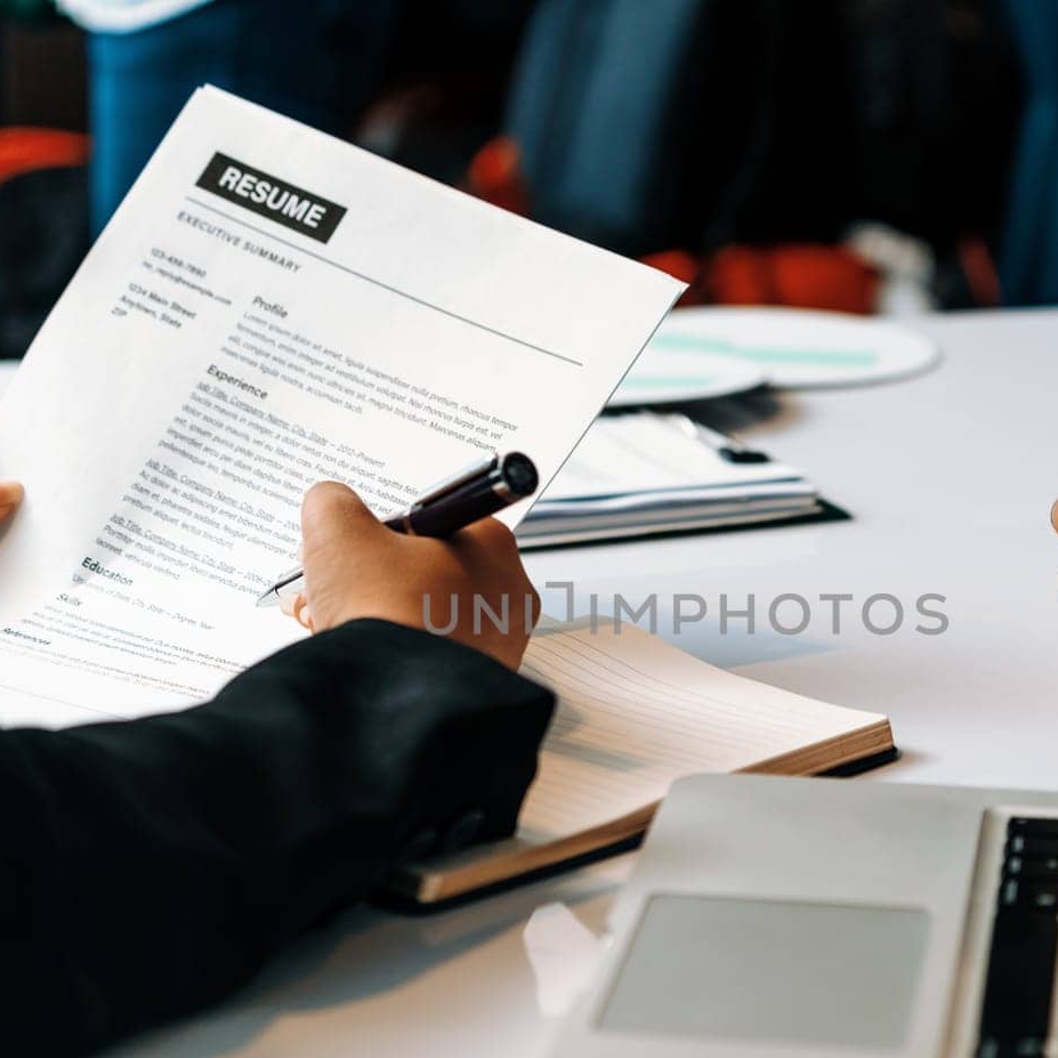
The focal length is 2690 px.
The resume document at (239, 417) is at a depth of 39.9 inches.
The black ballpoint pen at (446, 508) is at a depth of 36.5 inches.
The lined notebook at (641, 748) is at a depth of 36.6 inches.
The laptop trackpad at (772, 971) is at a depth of 30.3 inches.
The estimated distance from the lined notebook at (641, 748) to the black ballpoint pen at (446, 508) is 4.2 inches.
